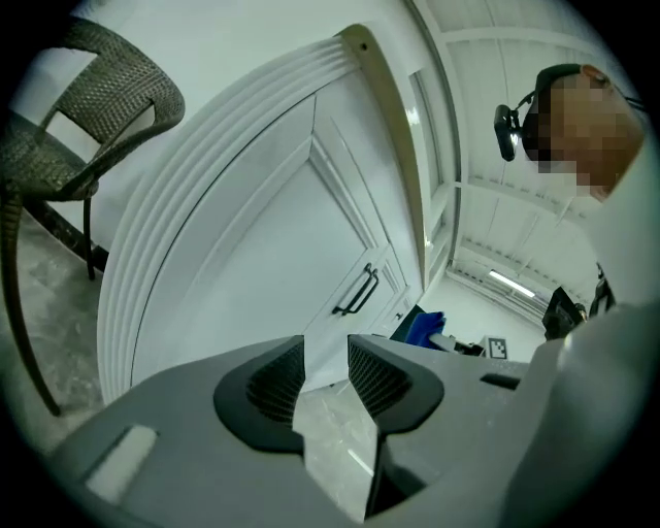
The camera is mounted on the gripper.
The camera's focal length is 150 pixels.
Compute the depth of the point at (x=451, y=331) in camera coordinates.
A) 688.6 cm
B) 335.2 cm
B

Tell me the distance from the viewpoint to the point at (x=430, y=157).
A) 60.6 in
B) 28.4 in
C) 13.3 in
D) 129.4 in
A

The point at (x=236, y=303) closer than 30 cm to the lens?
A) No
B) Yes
B

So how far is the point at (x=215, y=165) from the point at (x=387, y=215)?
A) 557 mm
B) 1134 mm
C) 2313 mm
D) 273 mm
D

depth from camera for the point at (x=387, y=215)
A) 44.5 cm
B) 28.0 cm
B

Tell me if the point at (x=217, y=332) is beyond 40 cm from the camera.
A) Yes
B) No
B

